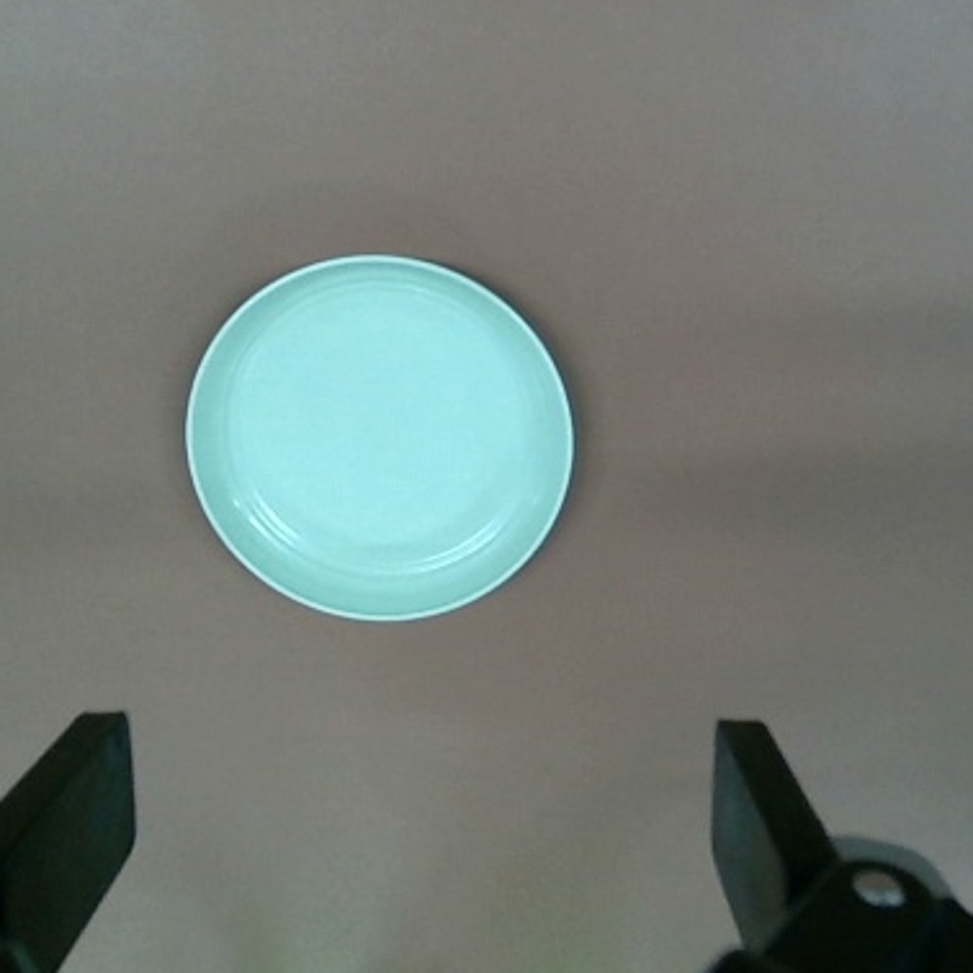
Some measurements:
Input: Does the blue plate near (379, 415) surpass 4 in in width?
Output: Yes.
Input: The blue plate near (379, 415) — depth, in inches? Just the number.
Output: 20.8
